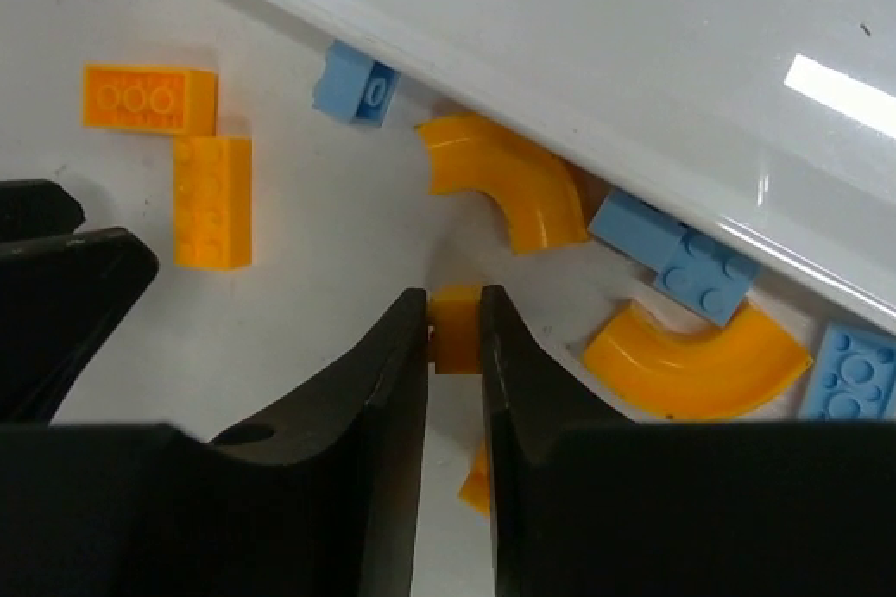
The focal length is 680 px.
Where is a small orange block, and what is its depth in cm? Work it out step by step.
Position in the image: (209, 164)
Edge pixels: (212, 137), (212, 268)
Size in the image = 268 - 137 = 131 px
Physical size ≈ 3.1 cm
Distance from the camera = focal length · physical size / size in the image = 680 · 3.1 / 131 = 16.1 cm
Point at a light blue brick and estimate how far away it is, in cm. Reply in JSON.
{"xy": [862, 368], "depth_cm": 13.0}
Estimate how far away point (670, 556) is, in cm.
3.0
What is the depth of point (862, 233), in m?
0.128
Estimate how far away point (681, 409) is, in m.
0.136
